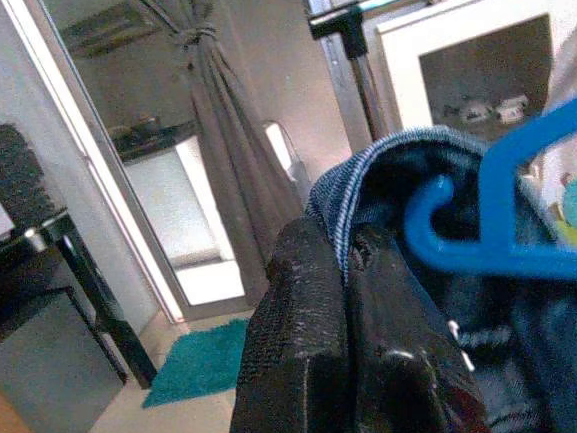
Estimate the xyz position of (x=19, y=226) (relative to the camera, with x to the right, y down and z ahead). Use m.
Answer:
(-0.753, 0.028, 1.153)

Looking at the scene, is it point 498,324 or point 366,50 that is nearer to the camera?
point 498,324

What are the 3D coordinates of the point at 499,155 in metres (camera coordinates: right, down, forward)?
(0.048, -0.014, 0.090)

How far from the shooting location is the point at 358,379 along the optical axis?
0.060 meters

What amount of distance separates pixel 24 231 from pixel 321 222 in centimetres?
130.8

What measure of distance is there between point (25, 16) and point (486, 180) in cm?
169.0

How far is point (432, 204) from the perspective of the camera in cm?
10.0

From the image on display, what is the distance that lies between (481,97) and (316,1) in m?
0.589

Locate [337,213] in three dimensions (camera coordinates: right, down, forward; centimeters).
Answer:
(1.0, -0.1, 8.1)

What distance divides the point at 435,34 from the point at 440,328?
84.5 cm

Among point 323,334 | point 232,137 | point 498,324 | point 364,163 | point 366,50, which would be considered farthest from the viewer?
point 232,137

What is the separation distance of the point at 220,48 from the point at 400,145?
1155 mm

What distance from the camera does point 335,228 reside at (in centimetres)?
7.9

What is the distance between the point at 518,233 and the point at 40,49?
1684mm

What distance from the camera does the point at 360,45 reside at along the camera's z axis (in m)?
0.423

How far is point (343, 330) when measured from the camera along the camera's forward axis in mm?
61

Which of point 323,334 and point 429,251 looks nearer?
point 323,334

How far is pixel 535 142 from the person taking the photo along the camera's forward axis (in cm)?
8.9

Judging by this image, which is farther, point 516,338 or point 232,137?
point 232,137

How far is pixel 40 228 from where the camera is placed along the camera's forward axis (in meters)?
1.195

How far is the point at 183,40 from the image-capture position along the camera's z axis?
110.2 centimetres

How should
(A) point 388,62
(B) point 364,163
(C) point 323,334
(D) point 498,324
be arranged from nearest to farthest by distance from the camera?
(C) point 323,334, (B) point 364,163, (D) point 498,324, (A) point 388,62

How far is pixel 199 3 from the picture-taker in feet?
3.524
